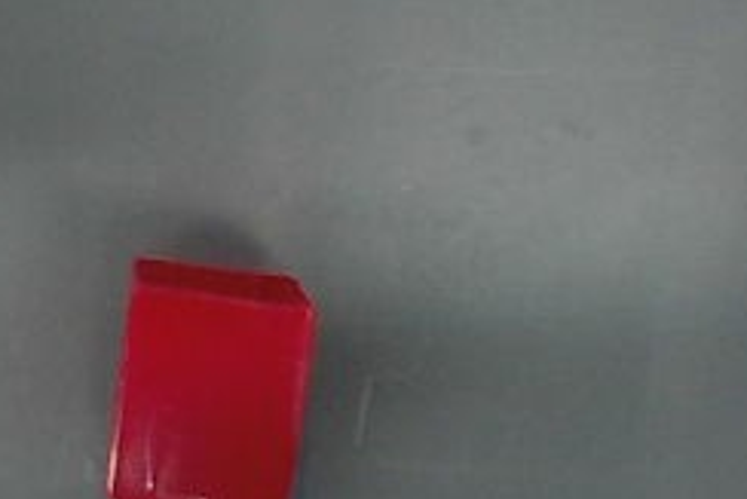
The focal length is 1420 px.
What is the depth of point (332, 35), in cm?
26.6
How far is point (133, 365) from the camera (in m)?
0.233
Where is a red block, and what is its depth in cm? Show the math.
Position in the image: (215, 341)
Edges: (116, 426), (298, 449)
Span in pixels = sqrt((298 - 116)^2 + (449 - 426)^2) = 183 px
Real span: about 3.1 cm
Depth = focal length * real span / span in pixels = 1420 * 3.1 / 183 = 24.1 cm
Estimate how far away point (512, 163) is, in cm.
27.1
